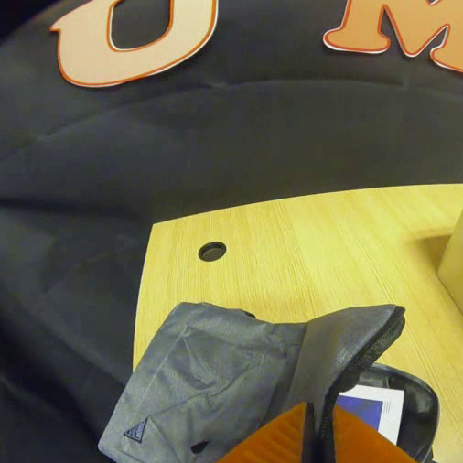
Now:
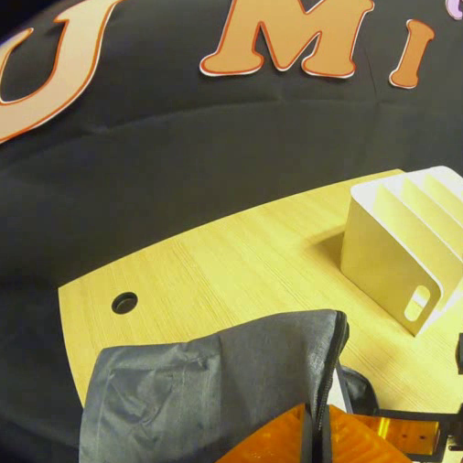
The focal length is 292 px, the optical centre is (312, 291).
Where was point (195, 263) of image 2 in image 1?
[293, 231]
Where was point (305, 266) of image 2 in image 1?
[402, 260]
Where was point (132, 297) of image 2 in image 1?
[220, 248]
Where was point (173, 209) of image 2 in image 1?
[283, 175]
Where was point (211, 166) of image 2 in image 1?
[330, 139]
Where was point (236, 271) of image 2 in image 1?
[331, 247]
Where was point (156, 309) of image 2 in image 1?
[241, 265]
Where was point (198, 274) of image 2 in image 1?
[292, 242]
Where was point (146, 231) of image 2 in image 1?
[252, 191]
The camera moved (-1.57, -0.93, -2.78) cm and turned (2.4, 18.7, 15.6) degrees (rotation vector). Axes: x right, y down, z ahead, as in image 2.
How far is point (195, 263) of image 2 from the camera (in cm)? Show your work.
In image 1: (293, 231)
Lens distortion: too large to triangulate
Depth ~ 58.9 cm
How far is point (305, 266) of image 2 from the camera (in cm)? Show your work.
In image 1: (402, 260)
Lens distortion: too large to triangulate
Depth ~ 61.5 cm
